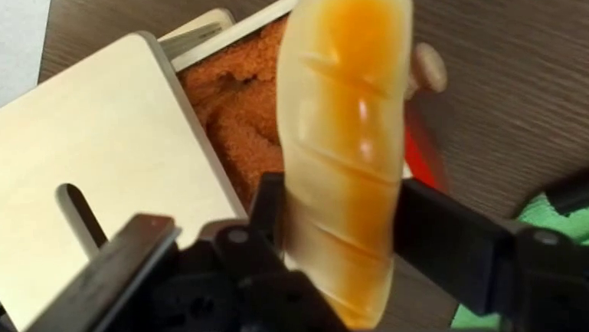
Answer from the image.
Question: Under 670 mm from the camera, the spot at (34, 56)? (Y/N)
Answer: N.

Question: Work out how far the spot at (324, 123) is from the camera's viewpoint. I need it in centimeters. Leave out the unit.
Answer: 14

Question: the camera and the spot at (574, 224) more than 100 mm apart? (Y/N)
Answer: Y.

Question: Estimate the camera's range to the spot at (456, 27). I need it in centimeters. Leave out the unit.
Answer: 29

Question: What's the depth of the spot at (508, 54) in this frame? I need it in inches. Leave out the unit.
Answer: 11

